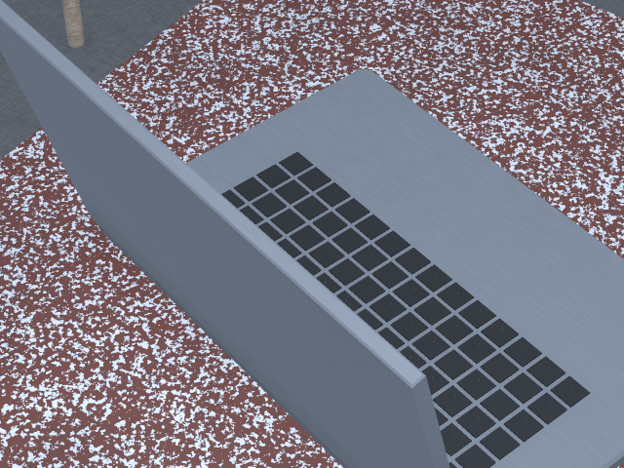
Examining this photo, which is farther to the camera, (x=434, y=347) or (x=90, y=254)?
(x=90, y=254)

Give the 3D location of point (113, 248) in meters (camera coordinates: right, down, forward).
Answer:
(-0.126, 0.009, 0.944)

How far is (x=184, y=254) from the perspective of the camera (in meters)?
0.789

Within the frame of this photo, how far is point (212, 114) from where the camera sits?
40.74 inches

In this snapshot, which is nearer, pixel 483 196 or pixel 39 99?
pixel 39 99

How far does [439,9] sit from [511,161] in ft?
0.564

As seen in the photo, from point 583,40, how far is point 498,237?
0.230 meters

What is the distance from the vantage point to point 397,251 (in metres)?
0.927

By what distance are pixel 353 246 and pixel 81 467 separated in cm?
22.2

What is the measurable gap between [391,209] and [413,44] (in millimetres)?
186

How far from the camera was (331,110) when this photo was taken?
102.1 centimetres

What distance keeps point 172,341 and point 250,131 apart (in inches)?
7.13

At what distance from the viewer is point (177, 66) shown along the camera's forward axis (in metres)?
1.071

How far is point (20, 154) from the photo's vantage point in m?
1.004

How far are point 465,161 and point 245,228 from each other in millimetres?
357

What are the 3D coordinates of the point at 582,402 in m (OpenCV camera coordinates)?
(0.154, 0.096, 0.847)

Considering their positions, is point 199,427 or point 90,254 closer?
point 199,427

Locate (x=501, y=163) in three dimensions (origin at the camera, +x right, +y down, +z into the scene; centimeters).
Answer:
(12.8, -4.8, 100.3)

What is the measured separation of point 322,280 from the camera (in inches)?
35.81

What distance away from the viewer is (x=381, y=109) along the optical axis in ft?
3.353

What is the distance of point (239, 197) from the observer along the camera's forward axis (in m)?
0.961
